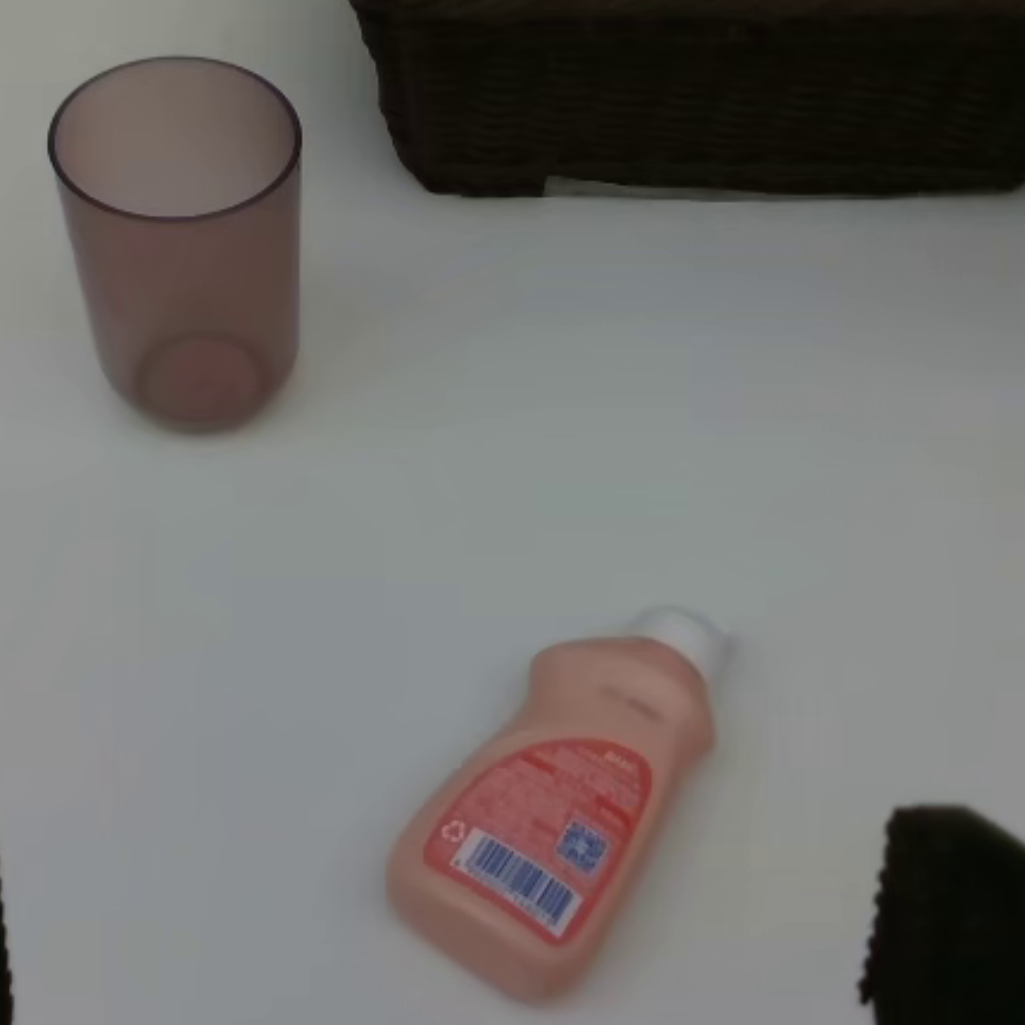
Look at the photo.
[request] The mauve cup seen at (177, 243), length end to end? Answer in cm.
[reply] 11.1
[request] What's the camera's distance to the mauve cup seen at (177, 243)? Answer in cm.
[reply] 38.5
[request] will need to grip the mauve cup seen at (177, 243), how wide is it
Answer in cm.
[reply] 6.4
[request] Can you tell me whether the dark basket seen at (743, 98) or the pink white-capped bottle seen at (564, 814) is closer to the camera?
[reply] pink white-capped bottle
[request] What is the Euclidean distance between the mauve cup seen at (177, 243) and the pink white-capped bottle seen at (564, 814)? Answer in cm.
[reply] 18.0
